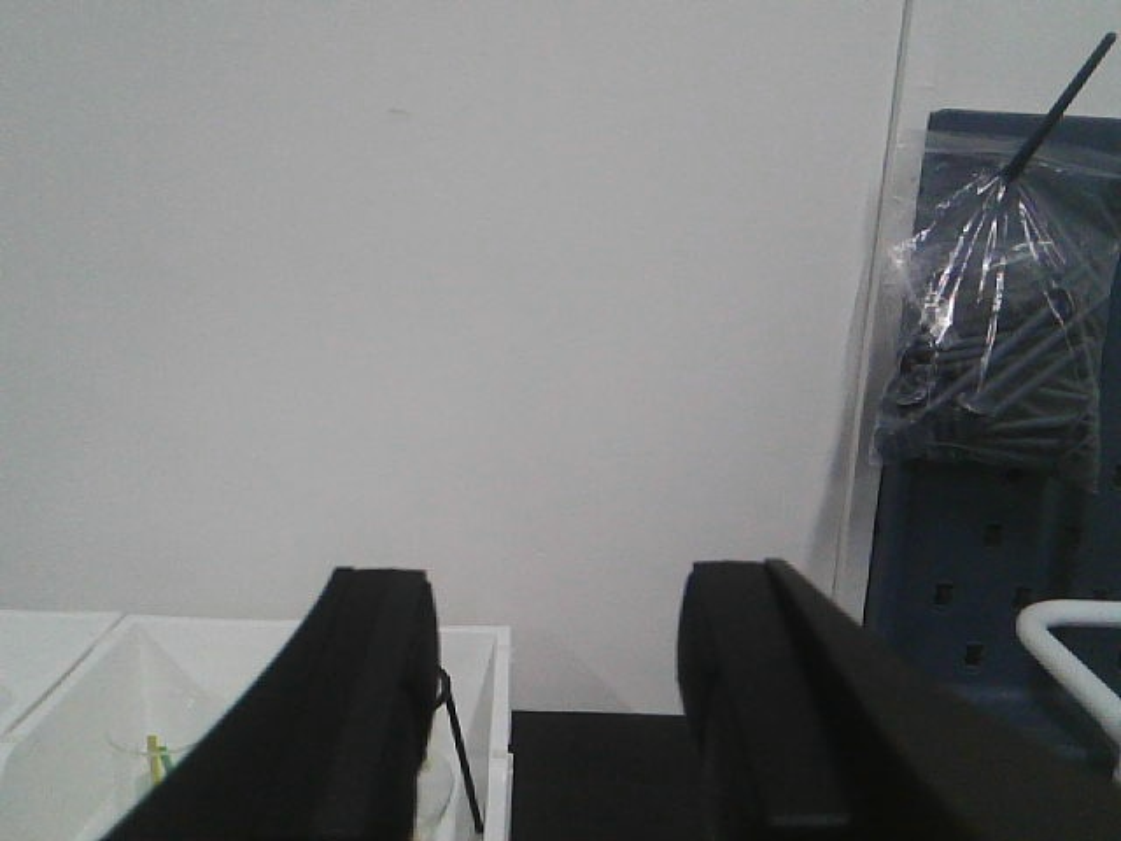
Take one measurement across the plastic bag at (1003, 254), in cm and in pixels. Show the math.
Real size ≈ 25.0 cm
Edge pixels: (983, 461), (1015, 142)
Size in pixels = √((1015 − 983)² + (461 − 142)²) = 321 px
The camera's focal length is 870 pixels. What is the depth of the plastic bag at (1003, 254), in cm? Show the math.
Depth = focal length × real size / size in pixels = 870 × 25.0 / 321 = 67.8 cm
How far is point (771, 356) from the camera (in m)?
0.747
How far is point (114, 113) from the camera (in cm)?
69.6
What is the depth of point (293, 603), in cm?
77.8
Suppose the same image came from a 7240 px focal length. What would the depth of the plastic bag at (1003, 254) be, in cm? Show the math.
Depth = focal length × real size / size in pixels = 7240 × 25.0 / 321 = 563.9 cm
